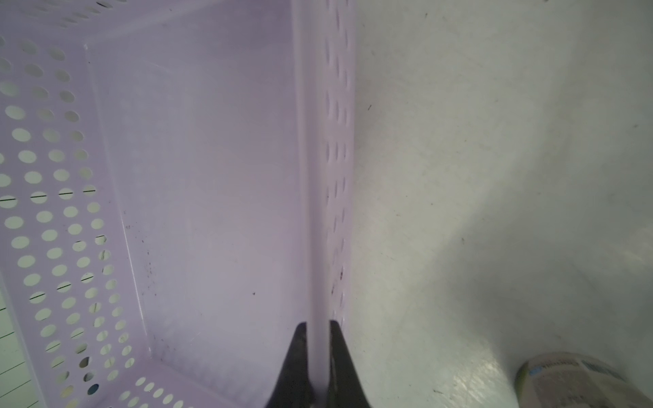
the spot at pixel (85, 146) depth (from camera):
17.3 cm.
the spot at pixel (94, 136) distance to camera:
17.7 cm.
the spot at pixel (94, 136)–the spot at pixel (135, 218) distance:
6.6 cm.
nearer of the spot at pixel (371, 95) and the spot at pixel (278, 284):
The spot at pixel (371, 95).
